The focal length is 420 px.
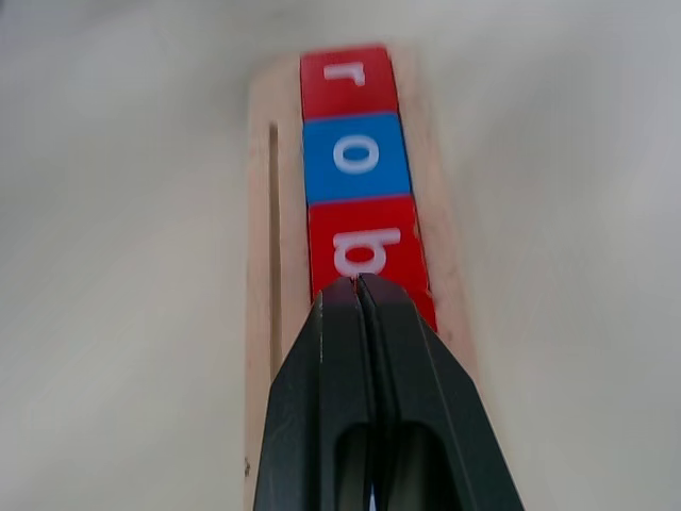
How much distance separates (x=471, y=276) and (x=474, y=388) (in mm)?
61

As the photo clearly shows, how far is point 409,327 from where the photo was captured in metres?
0.07

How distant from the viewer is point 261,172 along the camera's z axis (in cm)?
13.7

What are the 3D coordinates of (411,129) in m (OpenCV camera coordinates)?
(0.025, -0.041, 0.135)

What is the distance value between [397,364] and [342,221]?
6.0cm

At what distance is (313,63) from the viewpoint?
0.480 feet

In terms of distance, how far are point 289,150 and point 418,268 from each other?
6.0 centimetres

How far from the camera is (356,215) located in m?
0.12

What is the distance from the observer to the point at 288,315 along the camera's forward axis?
0.11m

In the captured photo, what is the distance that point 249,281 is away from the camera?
12.3 cm

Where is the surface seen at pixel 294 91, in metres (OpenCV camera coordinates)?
(-0.014, -0.059, 0.150)

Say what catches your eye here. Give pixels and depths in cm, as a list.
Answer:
- blue block (356,157): 12.8 cm

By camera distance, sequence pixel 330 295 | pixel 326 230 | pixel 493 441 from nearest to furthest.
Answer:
pixel 493 441
pixel 330 295
pixel 326 230

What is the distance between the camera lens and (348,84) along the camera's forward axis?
14.1cm

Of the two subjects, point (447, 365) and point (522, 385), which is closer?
point (447, 365)

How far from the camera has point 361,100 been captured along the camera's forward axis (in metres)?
0.14

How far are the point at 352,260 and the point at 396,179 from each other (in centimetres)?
3.0

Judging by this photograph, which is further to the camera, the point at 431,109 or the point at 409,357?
the point at 431,109
